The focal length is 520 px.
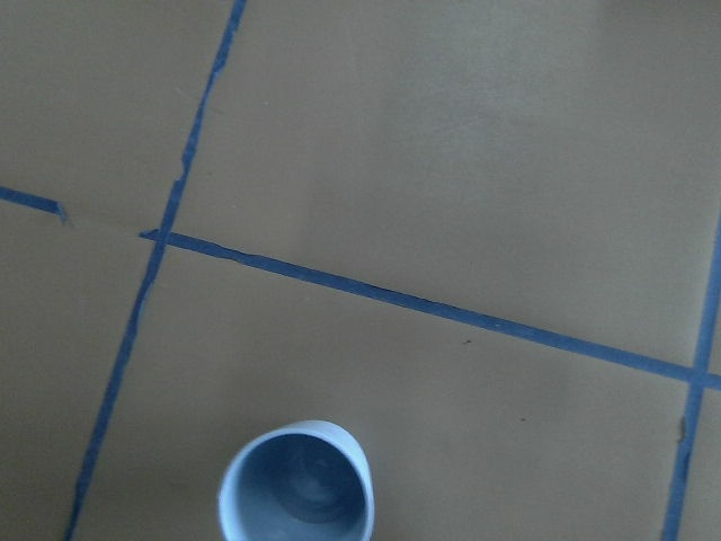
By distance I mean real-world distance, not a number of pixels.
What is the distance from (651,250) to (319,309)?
0.801 ft

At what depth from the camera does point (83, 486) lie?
37.4cm

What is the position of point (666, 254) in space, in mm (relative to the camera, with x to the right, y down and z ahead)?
(219, -11, 374)

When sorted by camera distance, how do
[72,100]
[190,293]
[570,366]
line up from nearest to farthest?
1. [570,366]
2. [190,293]
3. [72,100]

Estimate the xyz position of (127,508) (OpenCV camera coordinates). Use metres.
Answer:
(-0.167, 0.171, 0.371)

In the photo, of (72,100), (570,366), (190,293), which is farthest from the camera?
(72,100)

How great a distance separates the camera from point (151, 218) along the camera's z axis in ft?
1.319

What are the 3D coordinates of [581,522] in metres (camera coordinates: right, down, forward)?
(0.149, 0.172, 0.352)

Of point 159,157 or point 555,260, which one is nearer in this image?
point 555,260

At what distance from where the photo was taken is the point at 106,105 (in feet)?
1.373

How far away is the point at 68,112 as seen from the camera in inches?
16.52

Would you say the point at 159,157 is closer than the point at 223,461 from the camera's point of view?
No

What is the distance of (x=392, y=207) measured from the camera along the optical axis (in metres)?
0.392

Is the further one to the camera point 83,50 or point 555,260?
point 83,50

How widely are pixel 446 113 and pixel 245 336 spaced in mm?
227

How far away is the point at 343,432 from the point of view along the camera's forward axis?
1.146 feet

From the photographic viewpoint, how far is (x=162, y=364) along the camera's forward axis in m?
0.384

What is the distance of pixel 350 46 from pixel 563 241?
0.223 meters

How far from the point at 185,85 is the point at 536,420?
0.369m

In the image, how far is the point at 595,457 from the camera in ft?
1.173

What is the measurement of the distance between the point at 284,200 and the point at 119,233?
13.0 centimetres

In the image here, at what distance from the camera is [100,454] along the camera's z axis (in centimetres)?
37.8

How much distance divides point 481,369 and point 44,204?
35.8 cm
